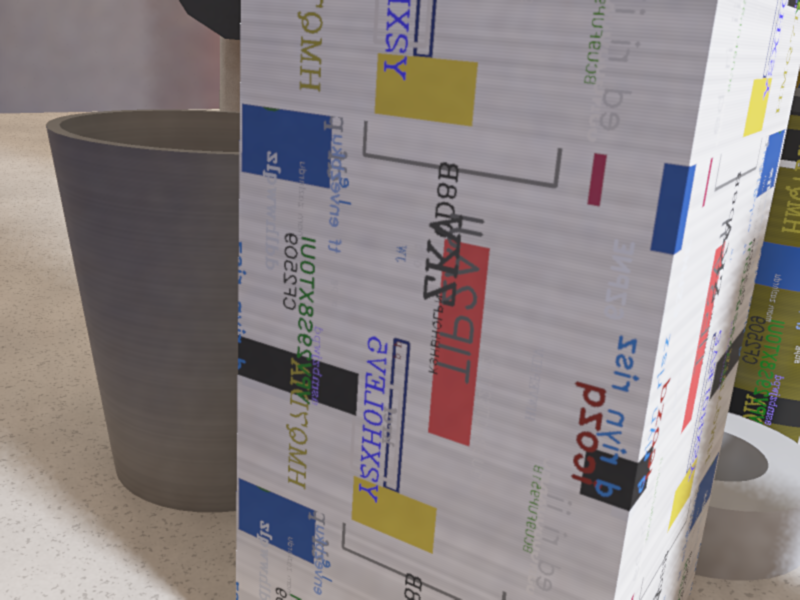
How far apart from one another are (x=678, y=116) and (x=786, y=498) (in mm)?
138

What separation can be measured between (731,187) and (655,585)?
0.236 feet

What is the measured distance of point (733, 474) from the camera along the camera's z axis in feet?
0.782

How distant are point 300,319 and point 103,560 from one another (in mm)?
93

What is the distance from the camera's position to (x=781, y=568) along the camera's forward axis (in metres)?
0.206

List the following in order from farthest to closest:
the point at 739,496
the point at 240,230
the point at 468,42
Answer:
1. the point at 739,496
2. the point at 240,230
3. the point at 468,42

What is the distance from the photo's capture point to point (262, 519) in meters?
0.159

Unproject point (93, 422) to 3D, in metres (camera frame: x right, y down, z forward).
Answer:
(-0.094, 0.037, 0.259)

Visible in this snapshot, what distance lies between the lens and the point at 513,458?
0.415ft

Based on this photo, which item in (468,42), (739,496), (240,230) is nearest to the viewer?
(468,42)

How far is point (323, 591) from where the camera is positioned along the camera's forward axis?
155 millimetres

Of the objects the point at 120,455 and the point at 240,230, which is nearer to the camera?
the point at 240,230

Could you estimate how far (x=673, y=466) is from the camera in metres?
0.140

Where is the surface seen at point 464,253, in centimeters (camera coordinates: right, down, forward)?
(0.9, -0.7, 12.3)

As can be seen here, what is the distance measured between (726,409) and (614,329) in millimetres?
80

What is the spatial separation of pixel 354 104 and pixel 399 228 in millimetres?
20

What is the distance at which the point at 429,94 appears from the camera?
0.120 metres

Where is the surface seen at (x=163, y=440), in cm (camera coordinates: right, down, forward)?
(-5.8, 3.5, 20.8)

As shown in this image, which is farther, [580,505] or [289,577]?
[289,577]

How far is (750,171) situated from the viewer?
14.0 cm

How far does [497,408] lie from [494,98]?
0.147 ft

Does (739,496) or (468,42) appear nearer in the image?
(468,42)

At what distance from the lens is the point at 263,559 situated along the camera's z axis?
162 mm
